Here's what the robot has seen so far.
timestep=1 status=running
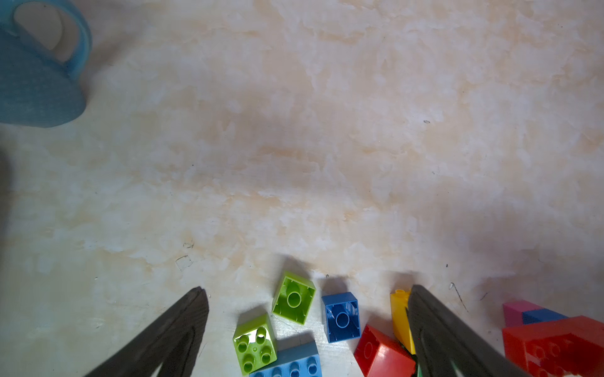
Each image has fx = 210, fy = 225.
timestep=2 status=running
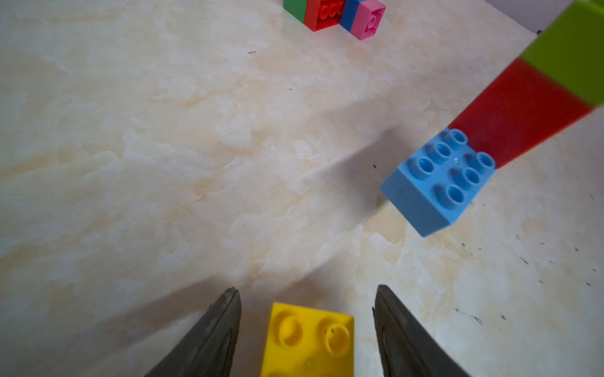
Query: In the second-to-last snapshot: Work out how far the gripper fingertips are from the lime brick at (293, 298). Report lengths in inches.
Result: 4.5 inches.
